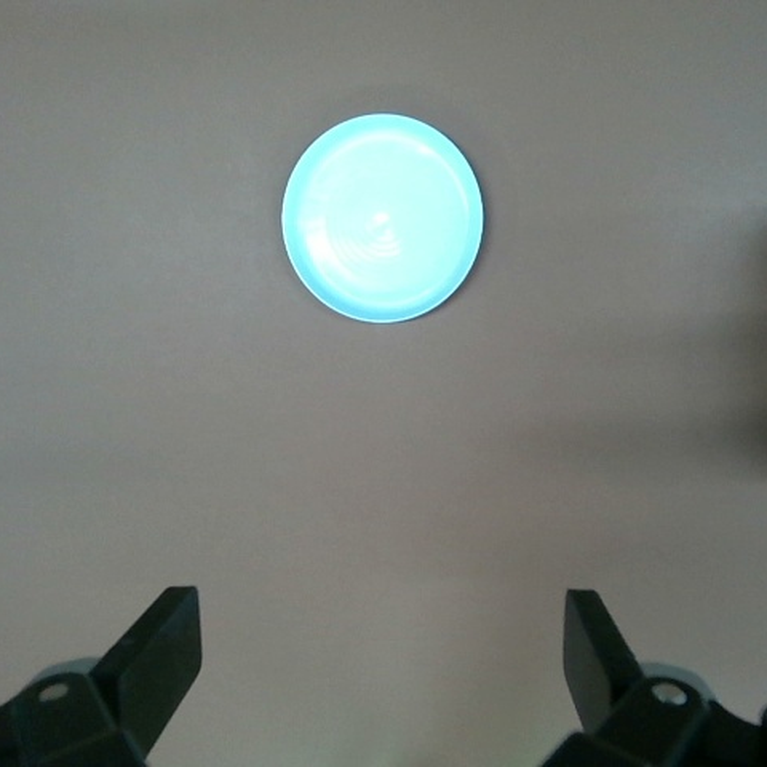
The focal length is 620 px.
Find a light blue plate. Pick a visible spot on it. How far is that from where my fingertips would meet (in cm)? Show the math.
Where the fingertips would meet: at (381, 624), depth ≈ 16.4 cm
Light blue plate: at (381, 219), depth ≈ 57.7 cm
Forward = object depth − fingertip depth = 57.7 − 16.4 = 41.3 cm
Right of the fingertips ≈ -2.6 cm
Down from the fingertips ≈ -22.1 cm
Total distance = √(forward² + right² + down²) = √(41.3² + (-2.6)² + (-22.1)²) = 46.9 cm
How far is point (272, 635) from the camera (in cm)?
66.6
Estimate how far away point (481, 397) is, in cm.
60.2
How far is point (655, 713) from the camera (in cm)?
10.0
